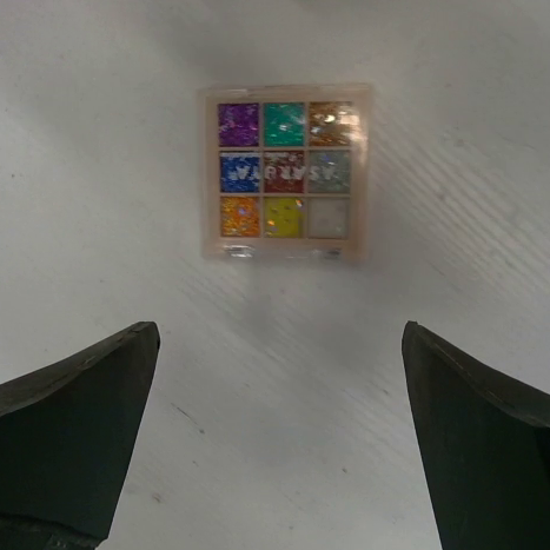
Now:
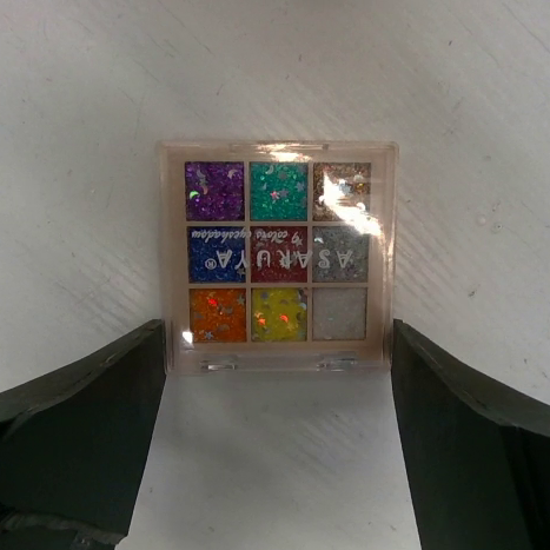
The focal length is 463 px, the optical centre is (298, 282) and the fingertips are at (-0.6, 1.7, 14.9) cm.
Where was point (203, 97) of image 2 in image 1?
[230, 59]
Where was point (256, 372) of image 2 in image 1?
[267, 261]
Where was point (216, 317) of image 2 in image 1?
[238, 218]
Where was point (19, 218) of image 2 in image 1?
[111, 155]
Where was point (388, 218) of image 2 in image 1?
[364, 143]
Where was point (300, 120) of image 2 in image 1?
[299, 69]
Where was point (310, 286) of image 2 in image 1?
[306, 196]
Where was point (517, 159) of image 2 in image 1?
[475, 84]
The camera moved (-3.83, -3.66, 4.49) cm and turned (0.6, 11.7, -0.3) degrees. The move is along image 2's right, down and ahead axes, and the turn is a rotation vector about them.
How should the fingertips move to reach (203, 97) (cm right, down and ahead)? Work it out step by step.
Same point in image 1: (230, 59)
Lens distortion: small
Corrected for the turn = (230, 59) rotated by (-0.6, -11.7, 0.3) degrees = (131, 53)
Parallax in x = 131 - 203 = -72 px
Pixels from centre = 131 - 298 = -167 px
Depth = (focal length · move right - pixels from centre · move ahead) / parallax = (463 · (-3.83) - (-167) · 4.49) / (-72) = (-1773.29 - (-749.83)) / (-72) = -1023.46 / (-72) = 14.2 cm
Right of the camera = (x - centre x) · depth / focal length = (203 - 298) · 14.2 / 463 = -2.9 cm
Down from the camera = (y - centre y) · depth / focal length = (97 - 282) · 14.2 / 463 = -5.7 cm
From the fingertips = (right, down, depth) - fingertips = (-2.9, -5.7, 14.2) - (-0.6, 1.7, 14.9) = (-2.3, -7.4, -0.7) cm
Between the fingers? no
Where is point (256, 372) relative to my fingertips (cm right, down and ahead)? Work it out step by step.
Same point in image 1: (267, 261)
Lens distortion: small
Corrected for the turn = (267, 261) rotated by (-0.6, -11.7, 0.3) degrees = (169, 265)
Parallax in y = 265 - 372 = -107 px
Pixels from centre = 265 - 282 = -17 px
Depth = (focal length · move down - pixels from centre · move ahead) / parallax = (463 · (-3.66) - (-17) · 4.49) / (-107) = (-1694.58 - (-76.33)) / (-107) = -1618.25 / (-107) = 15.1 cm
Right of the camera = (x - centre x) · depth / focal length = (256 - 298) · 15.1 / 463 = -1.4 cm
Down from the camera = (y - centre y) · depth / focal length = (372 - 282) · 15.1 / 463 = 2.9 cm
From the fingertips = (right, down, depth) - fingertips = (-1.4, 2.9, 15.1) - (-0.6, 1.7, 14.9) = (-0.8, 1.2, 0.2) cm
Between the fingers? yes
